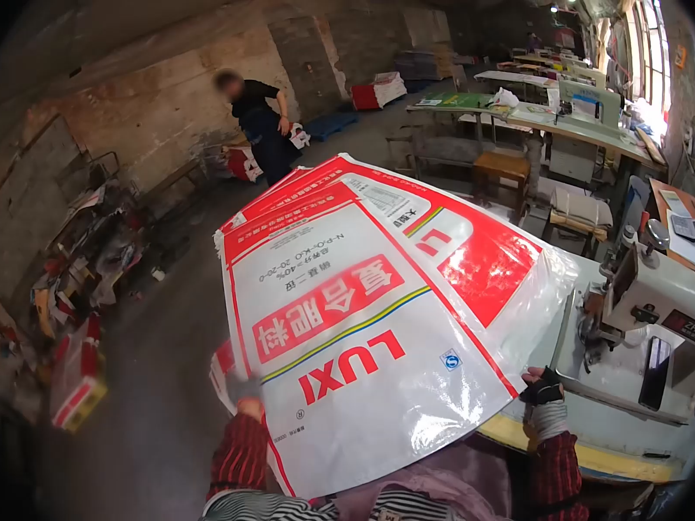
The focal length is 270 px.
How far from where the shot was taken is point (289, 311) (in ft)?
2.13

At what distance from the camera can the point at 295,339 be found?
0.59 metres

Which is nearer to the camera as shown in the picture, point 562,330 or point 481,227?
point 562,330

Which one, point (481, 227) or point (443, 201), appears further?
point (443, 201)

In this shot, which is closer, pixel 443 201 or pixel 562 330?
pixel 562 330

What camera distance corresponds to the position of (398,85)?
4411 mm

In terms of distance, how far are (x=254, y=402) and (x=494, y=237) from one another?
714 mm

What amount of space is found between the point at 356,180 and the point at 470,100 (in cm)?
139.3

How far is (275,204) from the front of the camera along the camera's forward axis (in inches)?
41.03

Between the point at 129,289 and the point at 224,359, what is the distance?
6.906 ft

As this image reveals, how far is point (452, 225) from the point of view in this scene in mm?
710

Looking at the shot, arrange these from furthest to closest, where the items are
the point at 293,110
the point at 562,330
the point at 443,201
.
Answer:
the point at 293,110 > the point at 443,201 > the point at 562,330

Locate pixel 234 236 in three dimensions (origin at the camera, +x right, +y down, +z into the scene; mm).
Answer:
(-438, -91, 963)

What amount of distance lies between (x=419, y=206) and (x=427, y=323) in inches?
16.28

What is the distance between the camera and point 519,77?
215.7 centimetres

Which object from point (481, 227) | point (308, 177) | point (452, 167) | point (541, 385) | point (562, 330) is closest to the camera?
point (541, 385)

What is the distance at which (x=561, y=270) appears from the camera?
0.53 meters

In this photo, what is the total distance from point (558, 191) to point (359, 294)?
1.19m

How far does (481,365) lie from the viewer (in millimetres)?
425

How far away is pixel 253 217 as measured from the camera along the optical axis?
40.22 inches

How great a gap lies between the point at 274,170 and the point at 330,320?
2.02 m

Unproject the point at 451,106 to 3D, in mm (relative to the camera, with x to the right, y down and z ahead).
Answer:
(768, -1131, 1621)

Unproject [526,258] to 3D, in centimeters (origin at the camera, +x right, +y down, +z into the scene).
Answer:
(47.1, -0.1, 59.0)
